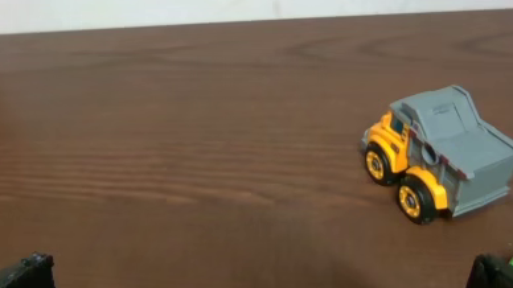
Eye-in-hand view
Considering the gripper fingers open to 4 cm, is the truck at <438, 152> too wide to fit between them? Yep.
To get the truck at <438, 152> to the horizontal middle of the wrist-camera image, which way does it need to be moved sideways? Left.
